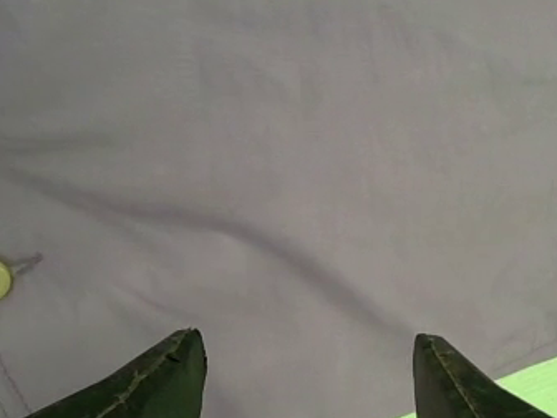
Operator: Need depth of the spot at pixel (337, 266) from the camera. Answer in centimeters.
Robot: ~24.4 cm
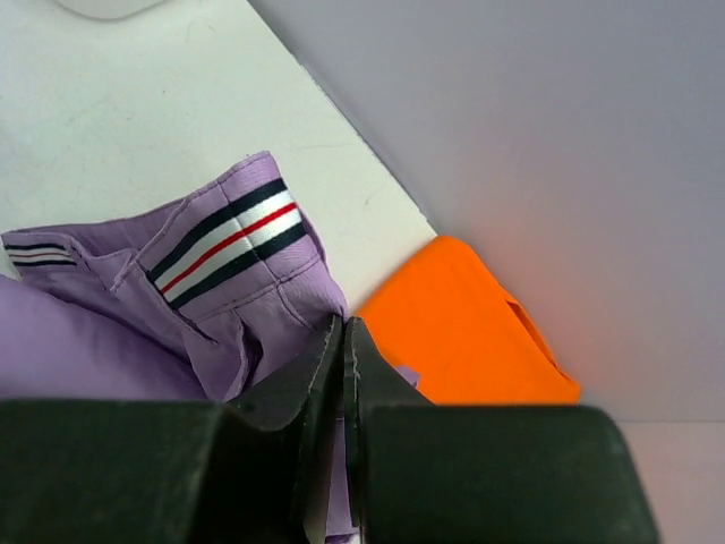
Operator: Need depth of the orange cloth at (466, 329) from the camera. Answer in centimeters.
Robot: ~60.4 cm
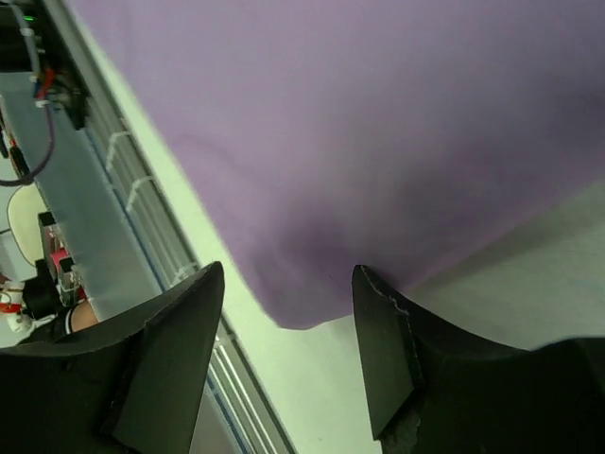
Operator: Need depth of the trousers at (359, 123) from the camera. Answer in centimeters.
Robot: ~13.5 cm
